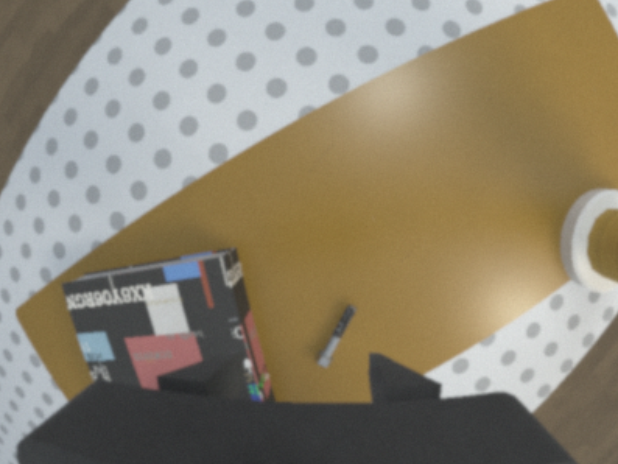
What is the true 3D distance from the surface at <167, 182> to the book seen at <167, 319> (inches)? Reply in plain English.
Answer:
The straight-line distance between the surface at <167, 182> and the book seen at <167, 319> is 4.0 in.
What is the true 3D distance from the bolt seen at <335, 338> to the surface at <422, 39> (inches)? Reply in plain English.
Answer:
The straight-line distance between the bolt seen at <335, 338> and the surface at <422, 39> is 9.3 in.
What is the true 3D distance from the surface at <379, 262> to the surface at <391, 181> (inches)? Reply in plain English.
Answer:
The straight-line distance between the surface at <379, 262> and the surface at <391, 181> is 2.4 in.
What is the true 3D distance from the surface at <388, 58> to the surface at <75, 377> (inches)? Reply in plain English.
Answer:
The straight-line distance between the surface at <388, 58> and the surface at <75, 377> is 15.8 in.
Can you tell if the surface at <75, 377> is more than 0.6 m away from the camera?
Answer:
Nope
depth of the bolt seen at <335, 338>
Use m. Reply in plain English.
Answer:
The estimated depth of the bolt seen at <335, 338> from the camera is 0.276 m.
